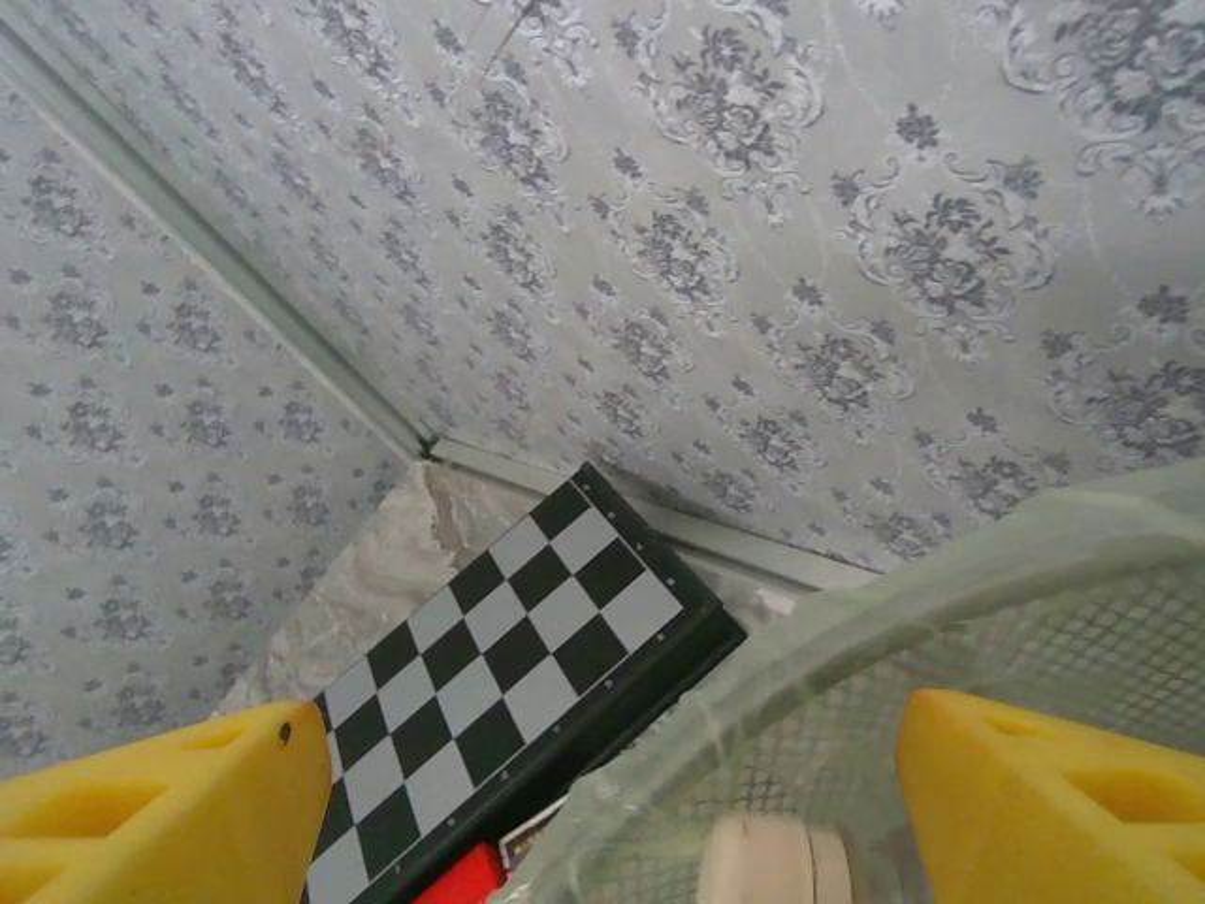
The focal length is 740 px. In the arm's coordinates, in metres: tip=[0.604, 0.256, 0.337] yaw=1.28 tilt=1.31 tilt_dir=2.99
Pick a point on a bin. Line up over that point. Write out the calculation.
Bin: at (904, 624)
Spot straight below the gripper: (699, 811)
Error right in the image ~ 0.037 m
Error up in the image ~ 0.018 m
Image right, in the arm's axes = (cos(yaw), sin(yaw)) = (cos(1.28), sin(1.28)) = (0.287, 0.958)
Image up, in the arm's axes = (-sin(yaw), cos(yaw)) = (-0.958, 0.287)
Move = error right * image right + error up * image up = 0.037 * (0.287, 0.958) + 0.018 * (-0.958, 0.287) = (-0.007, 0.041) m
Target = tip + move = (0.604, 0.256) + (-0.007, 0.041) = (0.597, 0.297) m
Distance to move = sqrt((-0.007)**2 + 0.041**2) = 0.042 m
Lined up to begin with (within 0.02 m)? 0.042 >= 0.02, so no
